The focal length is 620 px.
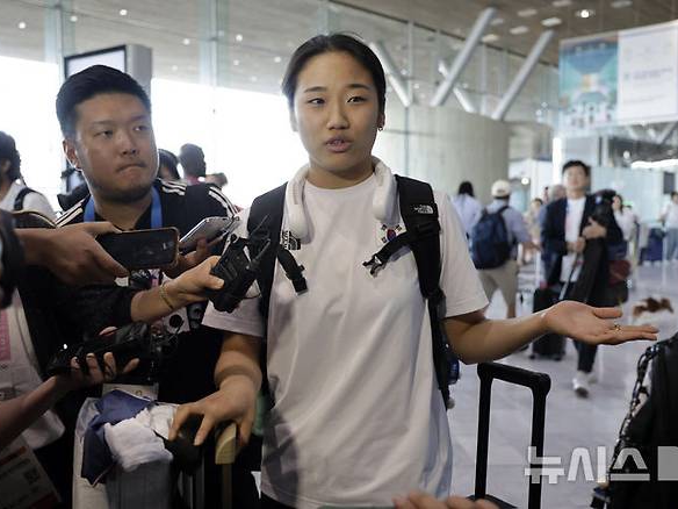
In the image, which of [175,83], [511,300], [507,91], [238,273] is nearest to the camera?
[238,273]

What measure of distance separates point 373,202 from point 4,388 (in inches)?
34.9

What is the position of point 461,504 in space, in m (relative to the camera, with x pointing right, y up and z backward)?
(0.17, -0.35, -0.87)

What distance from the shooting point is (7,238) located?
68 centimetres

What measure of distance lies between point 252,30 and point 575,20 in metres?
6.73

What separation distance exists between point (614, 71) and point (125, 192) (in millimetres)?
8350

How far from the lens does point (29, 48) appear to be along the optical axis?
7117mm

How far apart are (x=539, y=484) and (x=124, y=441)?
929mm

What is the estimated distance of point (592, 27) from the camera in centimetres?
1301

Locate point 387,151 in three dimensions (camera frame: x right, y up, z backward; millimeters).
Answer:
(920, 1967, -11832)

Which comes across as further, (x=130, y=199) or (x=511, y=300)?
(x=511, y=300)

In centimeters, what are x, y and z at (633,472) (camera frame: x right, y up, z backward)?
(63, -47, -134)

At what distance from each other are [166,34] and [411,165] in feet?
17.8

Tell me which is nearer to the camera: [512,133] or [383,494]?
[383,494]

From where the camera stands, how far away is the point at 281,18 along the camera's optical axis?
32.6ft

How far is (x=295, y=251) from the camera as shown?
1.29m

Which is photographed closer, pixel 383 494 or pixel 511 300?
pixel 383 494

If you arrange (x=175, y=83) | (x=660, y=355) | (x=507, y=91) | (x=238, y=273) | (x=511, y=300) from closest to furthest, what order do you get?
(x=238, y=273) < (x=660, y=355) < (x=511, y=300) < (x=175, y=83) < (x=507, y=91)

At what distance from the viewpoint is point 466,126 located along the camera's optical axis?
42.2ft

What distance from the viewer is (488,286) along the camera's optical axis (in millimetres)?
6064

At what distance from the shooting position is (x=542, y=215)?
5.19m

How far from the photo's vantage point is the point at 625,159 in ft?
52.9

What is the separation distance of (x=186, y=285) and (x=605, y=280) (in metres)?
4.00
